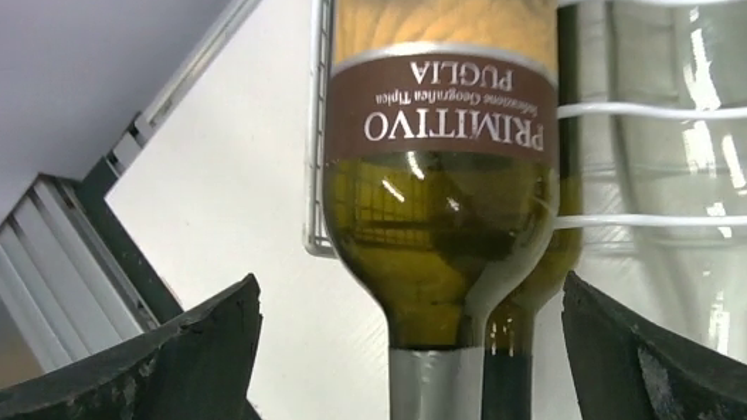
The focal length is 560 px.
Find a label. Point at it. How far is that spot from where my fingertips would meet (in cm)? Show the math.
Where the fingertips would meet: at (410, 296), depth ≈ 14.9 cm
Label: at (427, 100), depth ≈ 14.4 cm
Ahead = object depth − fingertip depth = 14.4 − 14.9 = -0.5 cm
Right of the fingertips ≈ 0.5 cm
Down from the fingertips ≈ -5.1 cm
Distance = √(ahead² + right² + down²) = √((-0.5)² + 0.5² + (-5.1)²) = 5.1 cm
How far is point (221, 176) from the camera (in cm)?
39.0
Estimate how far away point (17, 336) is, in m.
0.436
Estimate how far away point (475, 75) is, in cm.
14.5
